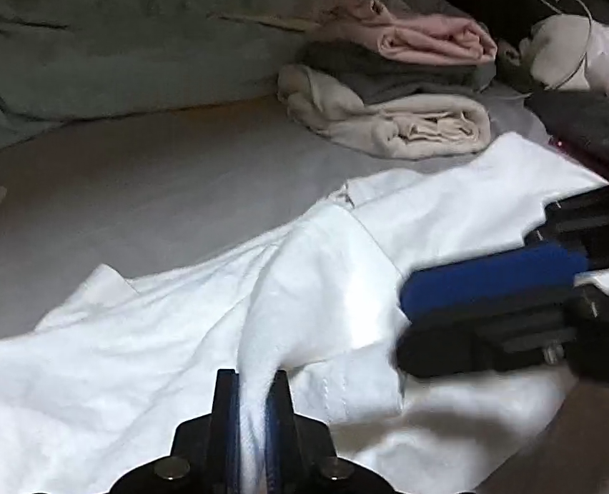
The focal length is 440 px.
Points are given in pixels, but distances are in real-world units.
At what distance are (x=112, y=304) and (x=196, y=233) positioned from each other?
3.78 inches

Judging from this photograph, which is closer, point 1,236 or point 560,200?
point 560,200

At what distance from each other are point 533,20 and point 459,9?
172mm

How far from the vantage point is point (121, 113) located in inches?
18.07

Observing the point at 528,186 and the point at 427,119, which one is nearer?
the point at 528,186

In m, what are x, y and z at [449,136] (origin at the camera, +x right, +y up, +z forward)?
(0.149, 0.112, 0.422)

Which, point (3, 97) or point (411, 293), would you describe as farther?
point (3, 97)

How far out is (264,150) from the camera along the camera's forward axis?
0.40 m

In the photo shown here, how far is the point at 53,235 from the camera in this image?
282 mm

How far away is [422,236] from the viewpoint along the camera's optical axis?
267mm

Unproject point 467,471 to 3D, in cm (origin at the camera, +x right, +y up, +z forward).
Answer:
(6.9, -8.9, 15.3)

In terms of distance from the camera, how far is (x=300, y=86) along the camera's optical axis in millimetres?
457

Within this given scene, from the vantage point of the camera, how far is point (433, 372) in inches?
4.22

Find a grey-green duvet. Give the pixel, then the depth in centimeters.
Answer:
(32, 64), 40.4 centimeters

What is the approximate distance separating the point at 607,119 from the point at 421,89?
276 millimetres

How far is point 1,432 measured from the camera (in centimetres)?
11.1

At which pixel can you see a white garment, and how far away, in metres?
(104,399), 0.143 metres

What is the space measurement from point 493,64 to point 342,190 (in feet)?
1.67

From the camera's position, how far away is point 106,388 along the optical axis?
0.15 meters
